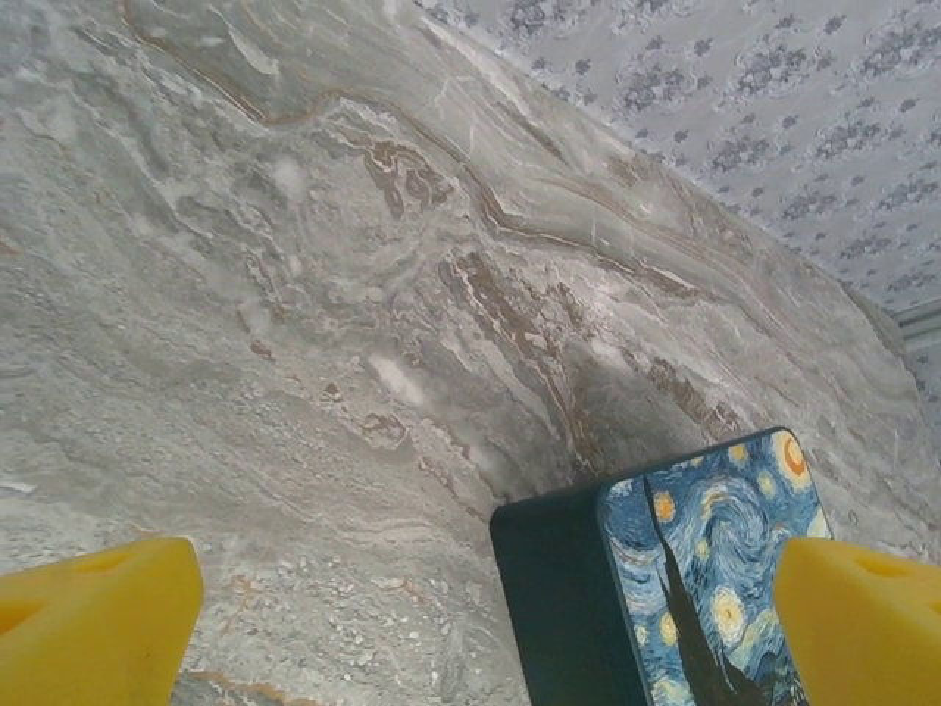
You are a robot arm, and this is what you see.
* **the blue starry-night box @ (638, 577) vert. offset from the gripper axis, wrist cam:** 0.101 m down
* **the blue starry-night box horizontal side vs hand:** Right
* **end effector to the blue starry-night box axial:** 0.094 m
